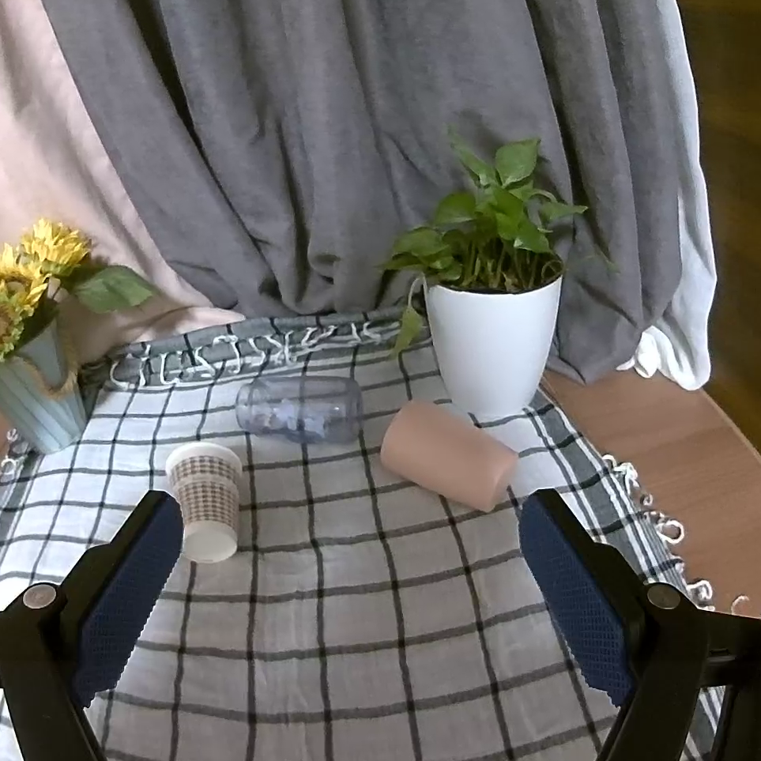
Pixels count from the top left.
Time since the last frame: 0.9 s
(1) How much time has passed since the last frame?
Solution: It has been 0.9 s since the last frame.
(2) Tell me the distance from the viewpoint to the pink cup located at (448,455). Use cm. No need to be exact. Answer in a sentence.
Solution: Its depth is about 40cm.
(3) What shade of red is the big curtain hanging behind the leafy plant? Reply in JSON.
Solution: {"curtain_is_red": false, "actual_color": "grey"}
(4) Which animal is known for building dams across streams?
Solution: The beaver
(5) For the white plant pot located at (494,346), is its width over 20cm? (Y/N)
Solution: N
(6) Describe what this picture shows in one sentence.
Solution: A gripper reaches over a checked cloth holding a few cups, with a leafy potted plant, yellow flowers and draped fabric behind them.
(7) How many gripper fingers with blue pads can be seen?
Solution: There are two gripper fingers with blue pads.
